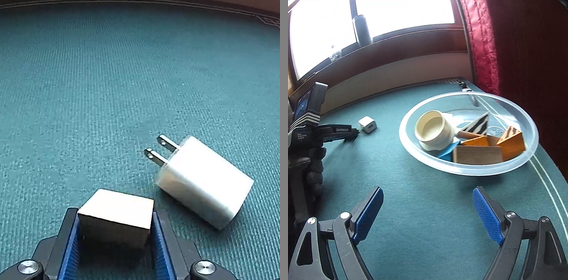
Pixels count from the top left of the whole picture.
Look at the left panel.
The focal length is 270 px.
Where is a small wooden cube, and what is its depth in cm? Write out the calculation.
Position in the image: (116, 218)
Edges: (78, 210), (150, 226)
Span in the image = sqrt((150 - 78)**2 + (226 - 210)**2) = 74 px
True span ~ 3.1 cm
Distance = focal length * true span / span in the image = 270 * 3.1 / 74 = 11.3 cm
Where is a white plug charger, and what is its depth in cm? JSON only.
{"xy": [201, 182], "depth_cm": 12.4}
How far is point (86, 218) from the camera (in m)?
0.112
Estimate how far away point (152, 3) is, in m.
0.322
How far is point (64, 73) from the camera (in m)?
0.210
